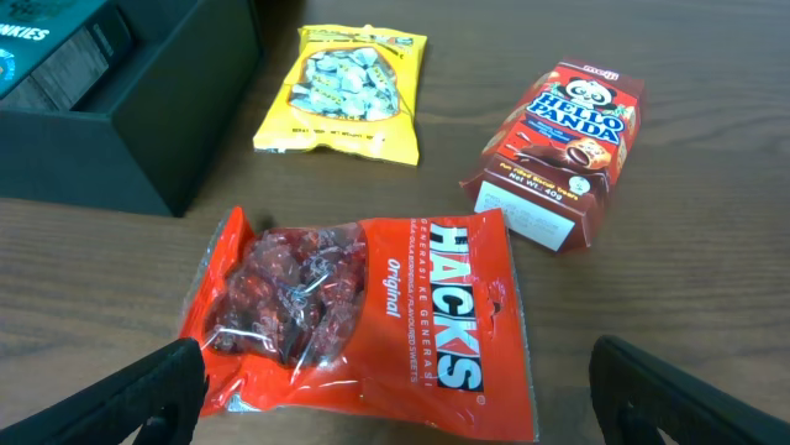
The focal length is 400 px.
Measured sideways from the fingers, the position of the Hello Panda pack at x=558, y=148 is 0.10 meters right.
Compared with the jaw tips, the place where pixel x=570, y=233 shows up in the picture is higher.
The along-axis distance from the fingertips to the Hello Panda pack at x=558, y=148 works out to 0.16 meters.
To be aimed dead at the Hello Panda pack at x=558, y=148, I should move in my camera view up.
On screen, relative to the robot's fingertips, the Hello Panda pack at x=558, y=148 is higher.
